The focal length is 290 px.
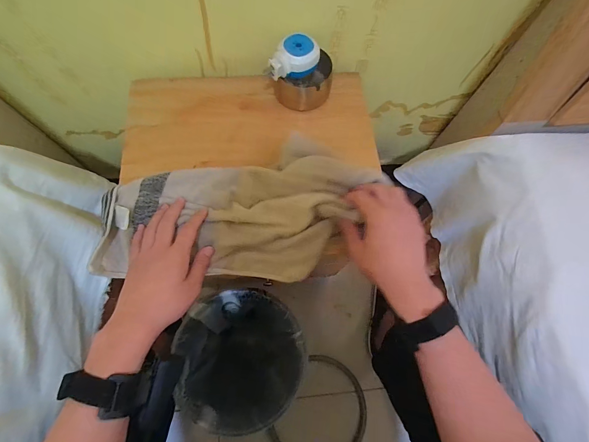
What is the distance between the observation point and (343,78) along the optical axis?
0.519 m

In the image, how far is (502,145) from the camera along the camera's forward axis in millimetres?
472

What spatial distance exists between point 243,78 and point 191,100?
101mm

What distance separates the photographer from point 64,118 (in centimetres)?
60.0

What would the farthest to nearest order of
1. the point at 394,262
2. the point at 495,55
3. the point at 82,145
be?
1. the point at 82,145
2. the point at 495,55
3. the point at 394,262

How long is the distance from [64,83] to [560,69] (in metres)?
0.809

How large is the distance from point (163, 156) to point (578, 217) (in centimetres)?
61.1

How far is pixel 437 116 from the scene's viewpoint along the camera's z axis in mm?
663

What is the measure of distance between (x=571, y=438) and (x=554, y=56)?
1.692 feet

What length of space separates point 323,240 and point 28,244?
1.470 ft

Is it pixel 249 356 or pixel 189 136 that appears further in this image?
pixel 249 356

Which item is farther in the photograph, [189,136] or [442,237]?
[442,237]

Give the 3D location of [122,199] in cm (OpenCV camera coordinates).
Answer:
(-23.9, -2.9, 39.9)

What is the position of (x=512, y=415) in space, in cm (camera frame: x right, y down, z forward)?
(19.9, 17.7, 26.2)

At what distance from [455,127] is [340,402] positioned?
75.2 cm

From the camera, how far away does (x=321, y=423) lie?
727 mm

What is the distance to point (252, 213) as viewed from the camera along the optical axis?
38.5 cm

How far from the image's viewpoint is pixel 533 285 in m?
0.426

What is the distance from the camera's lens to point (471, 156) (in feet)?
1.705

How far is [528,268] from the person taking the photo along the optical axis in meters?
0.434

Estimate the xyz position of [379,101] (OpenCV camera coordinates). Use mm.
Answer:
(197, -277, 665)

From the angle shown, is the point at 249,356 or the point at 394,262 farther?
the point at 249,356

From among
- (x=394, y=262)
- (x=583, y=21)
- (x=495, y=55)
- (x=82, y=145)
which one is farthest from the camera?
(x=82, y=145)
